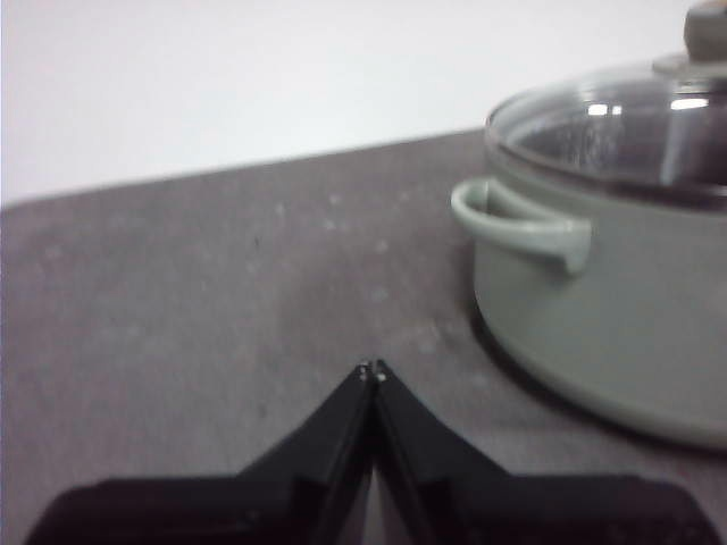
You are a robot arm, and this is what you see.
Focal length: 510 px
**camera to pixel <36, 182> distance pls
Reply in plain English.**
It's 0.702 meters away.

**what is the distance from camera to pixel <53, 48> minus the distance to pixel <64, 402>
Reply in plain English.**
Roughly 0.309 meters farther from the camera.

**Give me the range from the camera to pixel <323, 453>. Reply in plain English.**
It's about 0.086 meters away.

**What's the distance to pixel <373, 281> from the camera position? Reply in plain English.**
Roughly 0.435 meters.

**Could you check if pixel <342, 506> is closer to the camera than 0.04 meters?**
No.

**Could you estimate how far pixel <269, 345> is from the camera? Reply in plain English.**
Roughly 0.366 meters.

